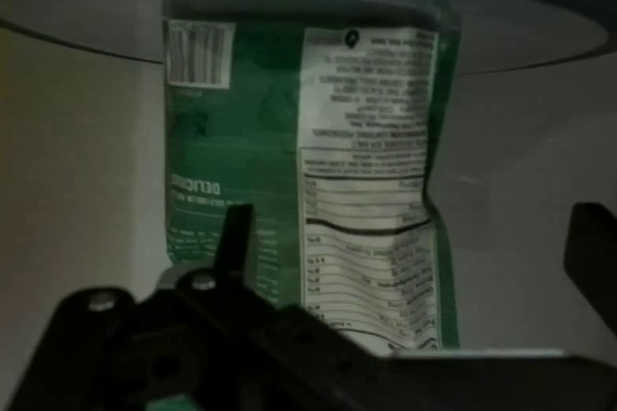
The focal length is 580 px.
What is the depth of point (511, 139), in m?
0.421
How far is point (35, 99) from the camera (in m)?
0.402
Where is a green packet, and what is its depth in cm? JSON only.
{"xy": [307, 105], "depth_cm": 18.6}
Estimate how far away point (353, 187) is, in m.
0.191
